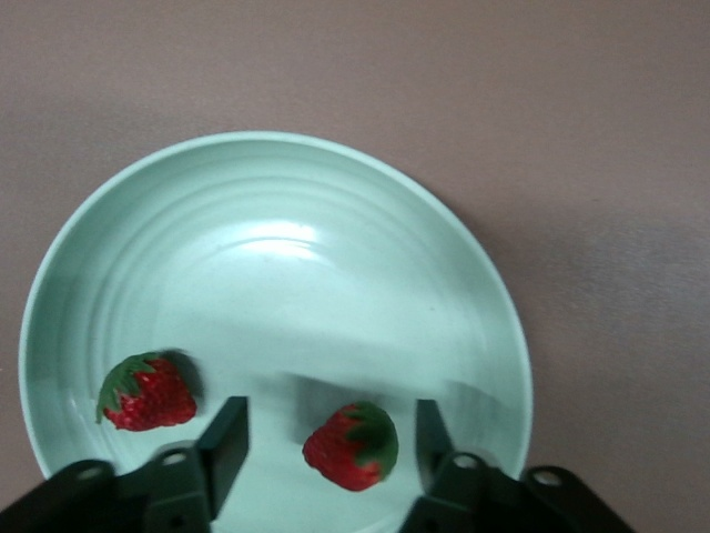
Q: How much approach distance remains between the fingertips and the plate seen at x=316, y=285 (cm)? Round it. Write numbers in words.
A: two centimetres
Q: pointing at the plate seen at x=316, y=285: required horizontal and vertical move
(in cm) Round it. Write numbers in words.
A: one centimetre left and five centimetres up
